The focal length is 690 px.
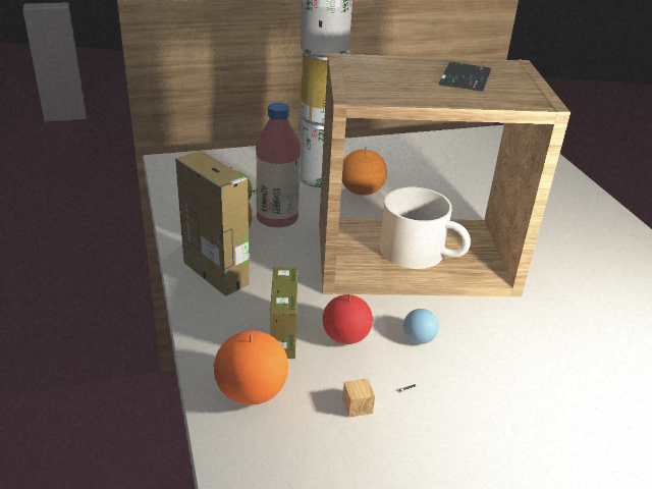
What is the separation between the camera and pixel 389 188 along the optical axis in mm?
1157

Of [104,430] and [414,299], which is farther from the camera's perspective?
[104,430]

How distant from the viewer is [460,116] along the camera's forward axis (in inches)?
30.72

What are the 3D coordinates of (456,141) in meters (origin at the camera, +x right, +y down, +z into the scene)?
(0.249, -0.197, 1.323)

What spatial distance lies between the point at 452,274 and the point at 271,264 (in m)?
0.249

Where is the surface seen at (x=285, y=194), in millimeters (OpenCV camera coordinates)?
(-59, -74, 1014)

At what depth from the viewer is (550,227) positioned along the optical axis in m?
1.081

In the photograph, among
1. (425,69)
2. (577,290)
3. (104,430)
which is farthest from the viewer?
(104,430)

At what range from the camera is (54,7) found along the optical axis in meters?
2.552

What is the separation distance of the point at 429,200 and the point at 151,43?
60.0 cm

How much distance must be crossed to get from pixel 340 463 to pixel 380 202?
519 mm

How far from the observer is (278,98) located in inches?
53.69

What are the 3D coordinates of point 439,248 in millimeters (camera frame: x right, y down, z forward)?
(155, 5, 945)

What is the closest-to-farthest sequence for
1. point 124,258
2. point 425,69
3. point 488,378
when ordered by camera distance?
point 488,378, point 425,69, point 124,258

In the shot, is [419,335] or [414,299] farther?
[414,299]

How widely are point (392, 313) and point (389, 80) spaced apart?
11.44 inches

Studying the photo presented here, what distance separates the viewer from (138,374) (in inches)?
65.53

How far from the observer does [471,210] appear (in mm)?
1113

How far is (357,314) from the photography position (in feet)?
2.648

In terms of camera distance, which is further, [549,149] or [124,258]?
[124,258]

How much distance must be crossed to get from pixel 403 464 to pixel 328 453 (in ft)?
0.251

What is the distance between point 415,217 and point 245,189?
11.13 inches

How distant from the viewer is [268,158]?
981 millimetres
